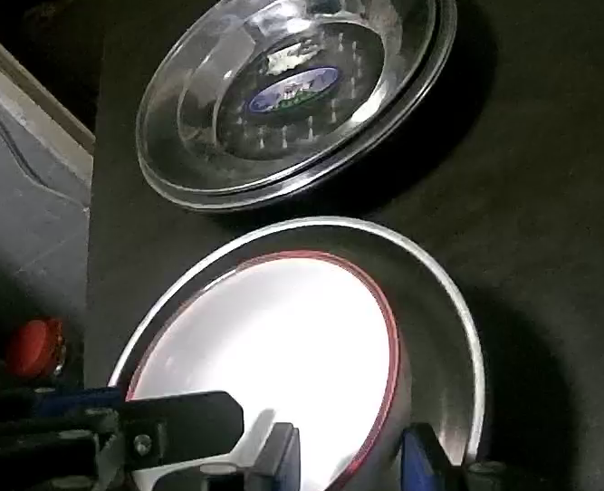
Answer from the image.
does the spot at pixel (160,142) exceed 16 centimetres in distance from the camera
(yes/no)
yes
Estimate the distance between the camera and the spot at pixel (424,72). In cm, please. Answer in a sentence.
The spot at pixel (424,72) has a depth from the camera of 26.3 centimetres.
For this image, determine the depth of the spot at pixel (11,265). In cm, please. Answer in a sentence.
Relative to the camera, the spot at pixel (11,265) sits at a depth of 129.2 centimetres.
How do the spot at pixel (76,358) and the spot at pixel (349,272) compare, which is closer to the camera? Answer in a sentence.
Measured from the camera, the closer of the spot at pixel (76,358) and the spot at pixel (349,272) is the spot at pixel (349,272).
